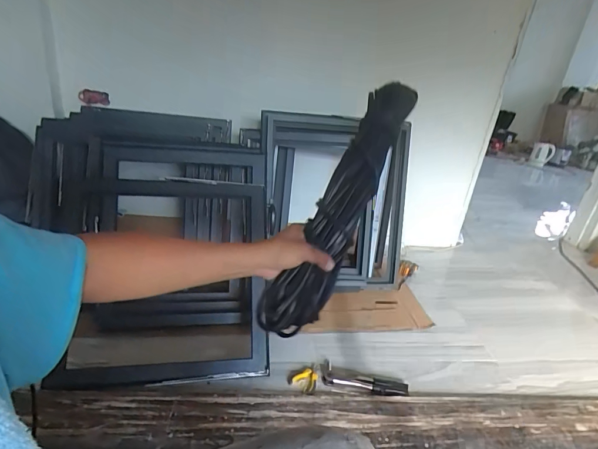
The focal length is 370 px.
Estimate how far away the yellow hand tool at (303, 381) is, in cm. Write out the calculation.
Edge pixels: (288, 379), (317, 379)
True size across the view ≈ 8.4 cm
Apparent size = 317 − 288 = 29 px
Depth = focal length × true size / apparent size = 370 × 8.4 / 29 = 107.2 cm
